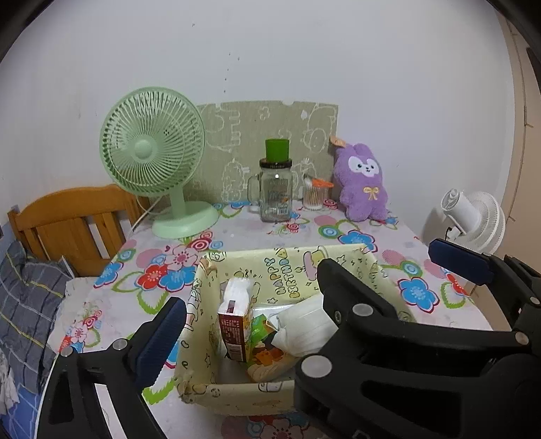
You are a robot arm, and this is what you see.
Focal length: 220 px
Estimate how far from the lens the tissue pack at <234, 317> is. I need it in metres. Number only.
0.150
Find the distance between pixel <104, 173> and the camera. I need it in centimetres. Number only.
52.0
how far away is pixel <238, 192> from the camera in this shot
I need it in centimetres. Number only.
61.1
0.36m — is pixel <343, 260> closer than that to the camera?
yep
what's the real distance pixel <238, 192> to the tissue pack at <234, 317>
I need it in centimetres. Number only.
48.9
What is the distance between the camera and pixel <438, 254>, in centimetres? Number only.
12.1
